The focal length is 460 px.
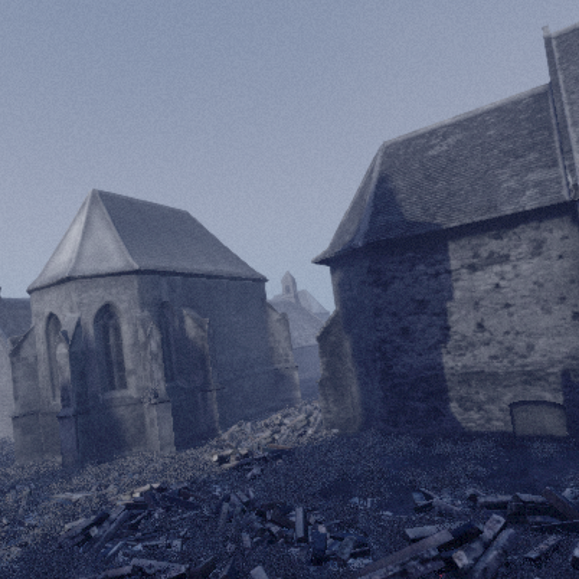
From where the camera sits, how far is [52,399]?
18.1 metres

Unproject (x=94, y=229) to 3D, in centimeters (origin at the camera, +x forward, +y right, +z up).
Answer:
(1961, -873, 264)

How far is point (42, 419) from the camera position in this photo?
17.9 m

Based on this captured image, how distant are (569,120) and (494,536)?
41.0 ft

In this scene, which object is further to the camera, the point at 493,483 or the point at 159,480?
the point at 159,480

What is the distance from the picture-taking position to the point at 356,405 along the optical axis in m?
18.9

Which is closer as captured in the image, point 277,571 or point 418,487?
point 277,571

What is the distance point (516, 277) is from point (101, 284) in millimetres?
14695

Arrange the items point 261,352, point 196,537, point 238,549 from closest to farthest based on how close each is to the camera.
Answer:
point 238,549
point 196,537
point 261,352

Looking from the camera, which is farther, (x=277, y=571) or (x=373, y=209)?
(x=373, y=209)

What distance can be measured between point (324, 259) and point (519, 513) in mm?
12894

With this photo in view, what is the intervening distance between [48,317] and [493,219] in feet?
55.7

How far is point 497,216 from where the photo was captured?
576 inches

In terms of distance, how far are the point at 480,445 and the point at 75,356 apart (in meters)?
14.2

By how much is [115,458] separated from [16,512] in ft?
17.6

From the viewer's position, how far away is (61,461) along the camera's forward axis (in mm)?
17141

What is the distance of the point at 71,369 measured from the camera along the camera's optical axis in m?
16.3

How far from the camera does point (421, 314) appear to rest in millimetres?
16141

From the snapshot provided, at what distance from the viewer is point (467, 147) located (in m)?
17.5

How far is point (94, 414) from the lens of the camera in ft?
56.1

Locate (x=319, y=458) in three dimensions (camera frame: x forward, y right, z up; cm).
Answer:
(1423, 83, -521)

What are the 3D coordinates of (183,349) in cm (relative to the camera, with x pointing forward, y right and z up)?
(2029, -484, -273)

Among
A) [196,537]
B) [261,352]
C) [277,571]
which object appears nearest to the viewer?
[277,571]
